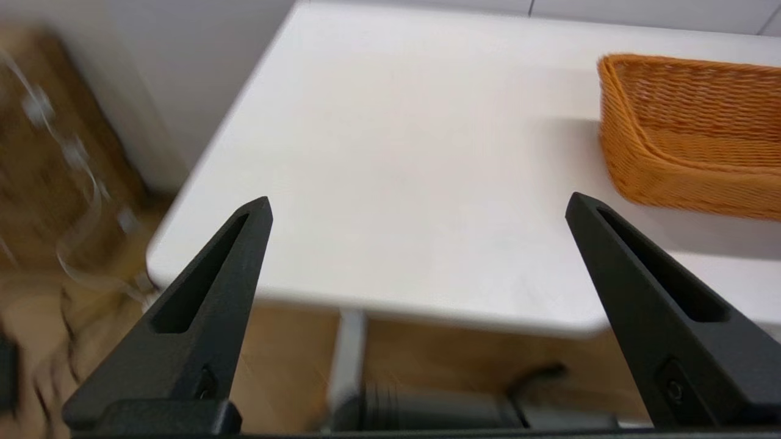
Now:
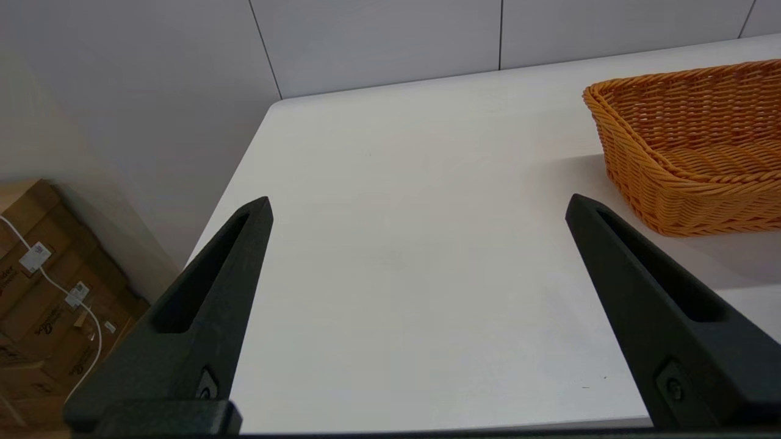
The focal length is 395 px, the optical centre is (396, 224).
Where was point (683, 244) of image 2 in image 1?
[641, 211]
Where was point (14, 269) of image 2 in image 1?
[15, 111]
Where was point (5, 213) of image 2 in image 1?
[8, 51]
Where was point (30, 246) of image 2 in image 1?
[31, 89]
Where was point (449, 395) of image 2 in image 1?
[428, 286]
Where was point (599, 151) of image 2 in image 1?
[597, 118]
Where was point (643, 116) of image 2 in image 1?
[644, 94]
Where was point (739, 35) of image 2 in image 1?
[759, 32]
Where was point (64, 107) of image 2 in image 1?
out of view
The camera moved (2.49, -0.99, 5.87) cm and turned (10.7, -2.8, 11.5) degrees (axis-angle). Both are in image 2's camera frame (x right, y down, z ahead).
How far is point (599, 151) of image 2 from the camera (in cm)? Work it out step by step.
Match in image 1: (597, 118)
Lens distortion: small
Without the rotation = (597, 118) rotated by (-10.7, 2.8, -11.5) degrees = (595, 153)
Disparity in x = 595 - 599 = -4 px, too small to triangulate
Estimated depth ≈ 48.9 cm
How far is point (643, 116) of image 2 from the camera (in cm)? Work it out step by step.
Match in image 1: (644, 94)
Lens distortion: small
Without the rotation = (644, 94) rotated by (-10.7, 2.8, -11.5) degrees = (634, 122)
Disparity in x = 634 - 643 = -9 px, too small to triangulate
Estimated depth ≈ 45.5 cm
